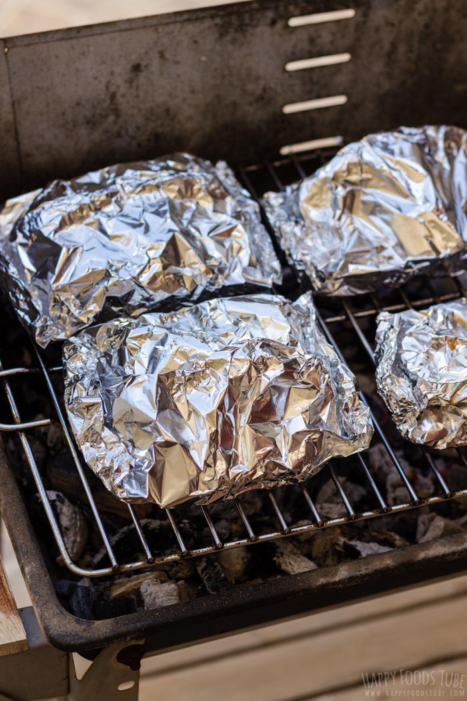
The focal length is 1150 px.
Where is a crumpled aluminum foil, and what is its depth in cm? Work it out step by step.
Location: (211, 400)
Endpoints: (66, 406), (355, 392)
Apparent size = sqrt((355 - 66)^2 + (406 - 392)^2) = 289 px
True size ≈ 17.5 cm
Distance from the camera = focal length * true size / apparent size = 1150 * 17.5 / 289 = 69.6 cm
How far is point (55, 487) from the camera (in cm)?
77.3
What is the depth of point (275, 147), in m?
0.92
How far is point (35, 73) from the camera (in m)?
0.81
